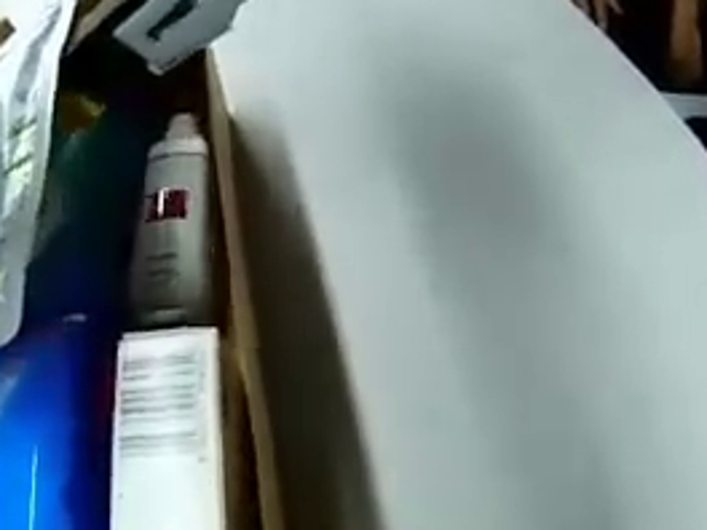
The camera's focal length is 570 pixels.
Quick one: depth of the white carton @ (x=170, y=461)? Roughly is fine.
12 cm
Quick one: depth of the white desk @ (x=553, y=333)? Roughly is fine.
22 cm
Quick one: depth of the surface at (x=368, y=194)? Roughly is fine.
26 cm
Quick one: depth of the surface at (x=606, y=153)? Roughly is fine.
28 cm
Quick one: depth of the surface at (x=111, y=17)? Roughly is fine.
16 cm
